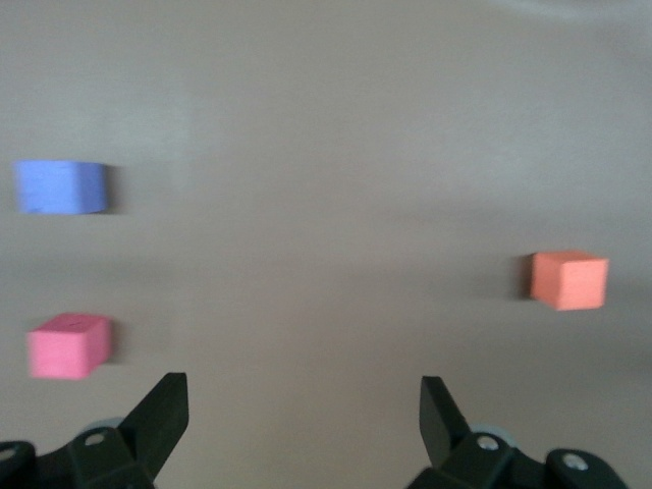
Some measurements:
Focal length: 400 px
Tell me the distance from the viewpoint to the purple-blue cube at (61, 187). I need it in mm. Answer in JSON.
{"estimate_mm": 433}
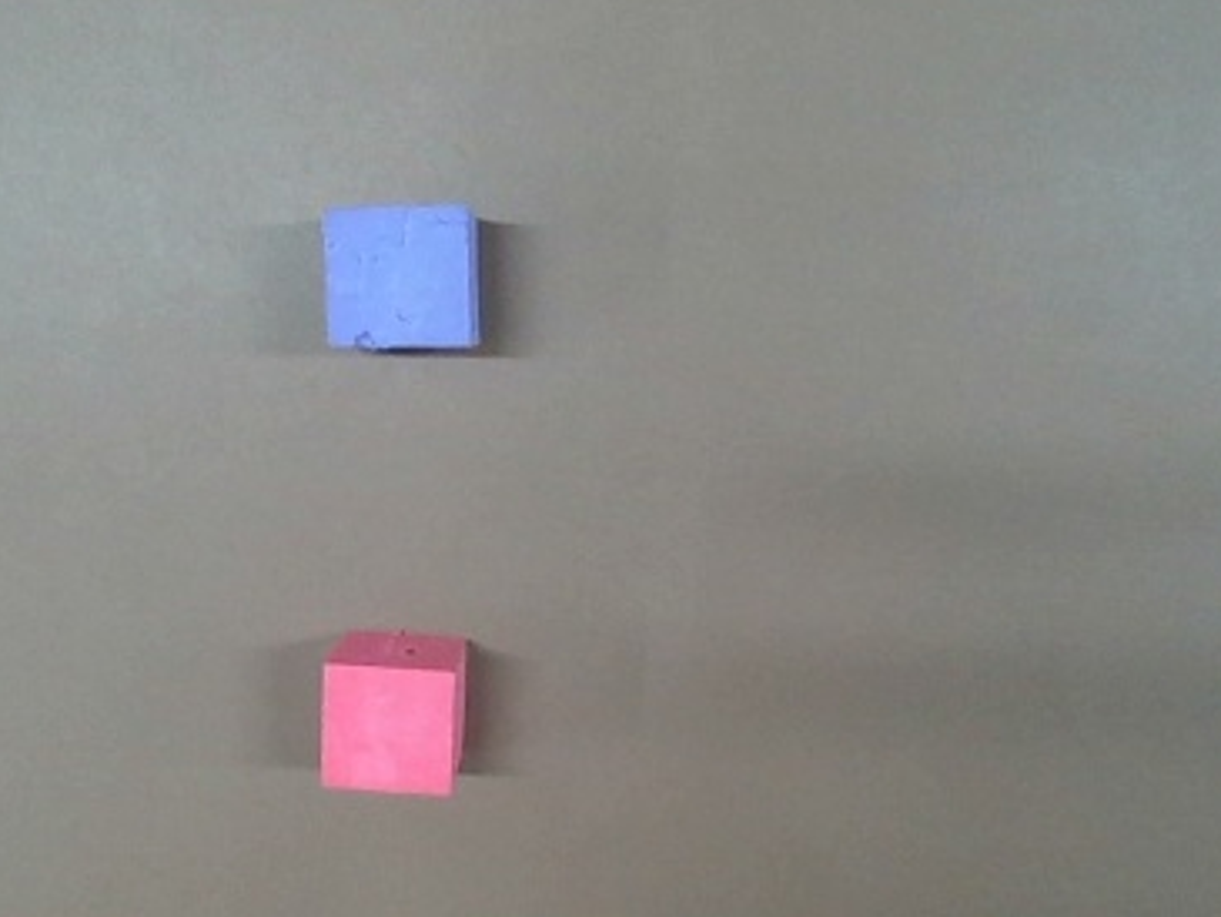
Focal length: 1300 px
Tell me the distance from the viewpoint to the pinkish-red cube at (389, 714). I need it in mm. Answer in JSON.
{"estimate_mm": 585}
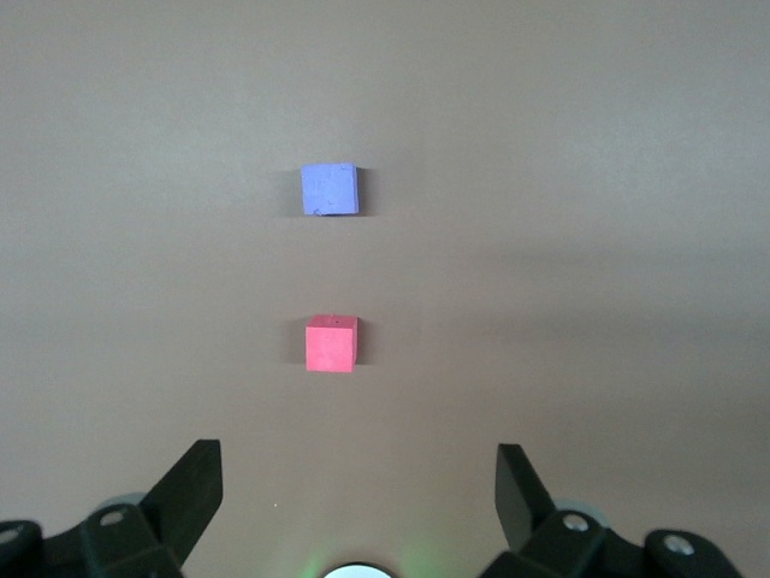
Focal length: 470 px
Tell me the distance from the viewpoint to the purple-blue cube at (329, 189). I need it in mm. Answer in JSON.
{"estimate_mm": 556}
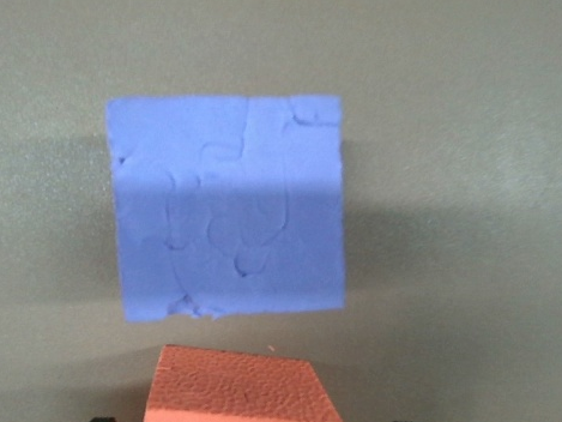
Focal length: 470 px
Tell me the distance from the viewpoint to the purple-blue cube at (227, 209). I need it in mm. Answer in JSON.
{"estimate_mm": 124}
